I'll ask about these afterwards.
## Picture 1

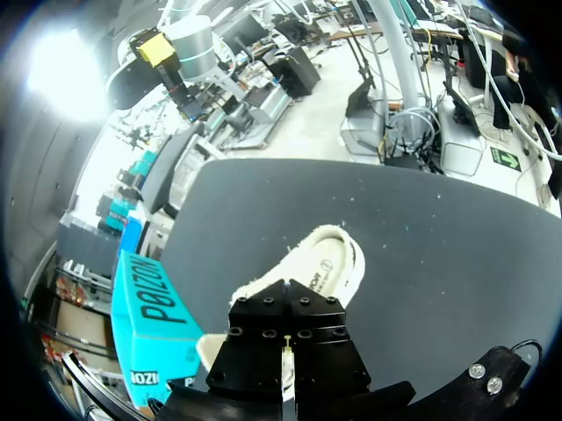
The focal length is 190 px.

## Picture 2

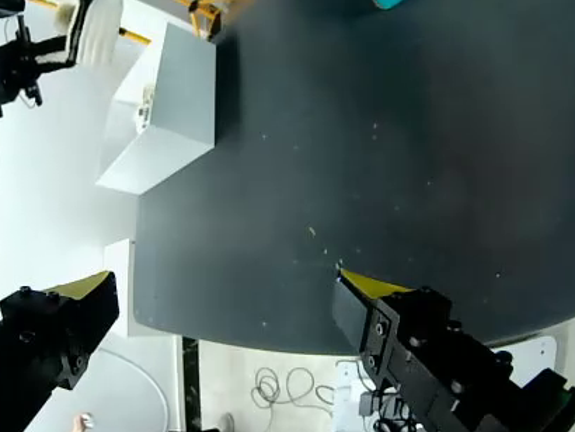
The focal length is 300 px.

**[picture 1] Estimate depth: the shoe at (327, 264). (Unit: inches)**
7.9 in

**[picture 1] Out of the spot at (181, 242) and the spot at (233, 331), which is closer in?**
The spot at (233, 331)

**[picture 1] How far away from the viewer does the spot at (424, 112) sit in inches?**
24.9 in

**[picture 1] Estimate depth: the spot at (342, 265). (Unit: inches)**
7.4 in

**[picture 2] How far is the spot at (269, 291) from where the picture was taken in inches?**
15.7 in

